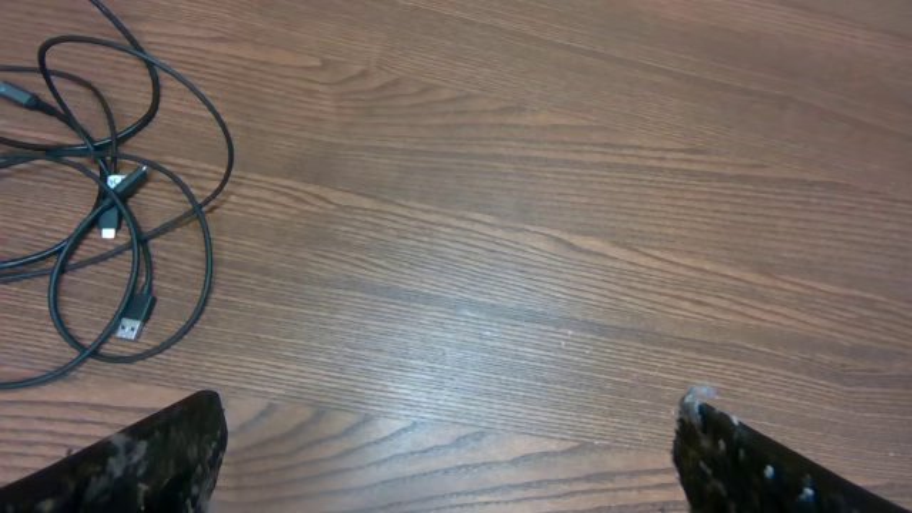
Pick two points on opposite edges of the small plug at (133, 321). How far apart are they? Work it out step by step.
Physical size ≈ 2.9 cm
Edges: (126, 337), (145, 294)
Size in the image = √((145 - 126)² + (337 - 294)²) = 47 px
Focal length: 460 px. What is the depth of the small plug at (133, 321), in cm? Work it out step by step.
Depth = focal length · physical size / size in the image = 460 · 2.9 / 47 = 28.4 cm
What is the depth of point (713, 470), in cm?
8.2
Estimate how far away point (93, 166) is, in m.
0.330
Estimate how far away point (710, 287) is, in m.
0.398
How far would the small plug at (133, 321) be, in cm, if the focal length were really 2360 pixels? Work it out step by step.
Depth = focal length · physical size / size in the image = 2360 · 2.9 / 47 = 145.6 cm
